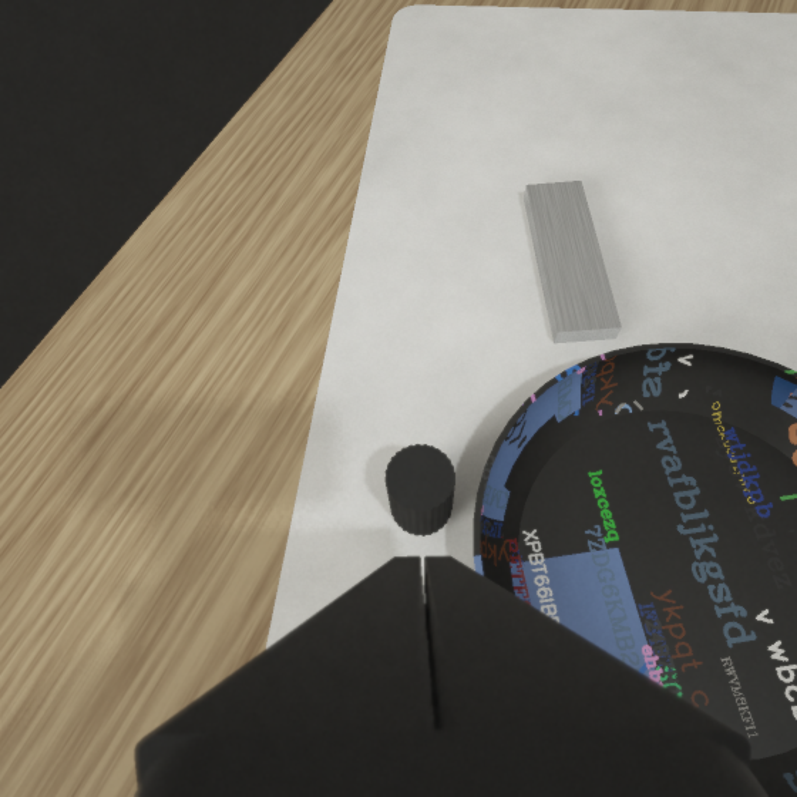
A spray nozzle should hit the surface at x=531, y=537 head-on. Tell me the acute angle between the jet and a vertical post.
0 degrees.

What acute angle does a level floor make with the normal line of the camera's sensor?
63 degrees.

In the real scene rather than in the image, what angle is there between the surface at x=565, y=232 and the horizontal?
0 degrees.

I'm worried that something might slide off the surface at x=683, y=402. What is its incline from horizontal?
44 degrees.

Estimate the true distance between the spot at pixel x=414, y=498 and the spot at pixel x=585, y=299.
0.097 meters.

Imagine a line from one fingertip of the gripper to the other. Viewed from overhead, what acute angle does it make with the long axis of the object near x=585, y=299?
87 degrees.

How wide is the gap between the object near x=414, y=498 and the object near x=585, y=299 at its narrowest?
0.063 meters.

